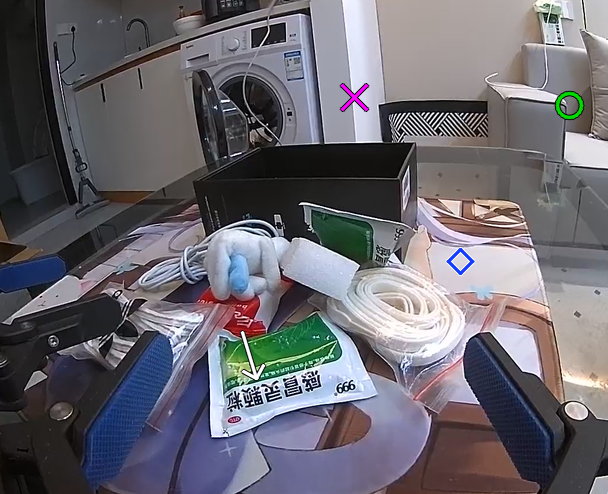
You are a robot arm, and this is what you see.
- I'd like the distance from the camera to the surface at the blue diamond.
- The depth is 26.2 centimetres.
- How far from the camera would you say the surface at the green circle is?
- Depth: 112.4 centimetres.
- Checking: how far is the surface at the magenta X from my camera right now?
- Roughly 121.1 centimetres.
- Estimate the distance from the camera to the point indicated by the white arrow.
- Estimated at 17.3 centimetres.
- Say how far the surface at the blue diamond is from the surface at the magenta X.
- Around 110.4 centimetres.
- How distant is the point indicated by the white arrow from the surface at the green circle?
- ~165.4 centimetres
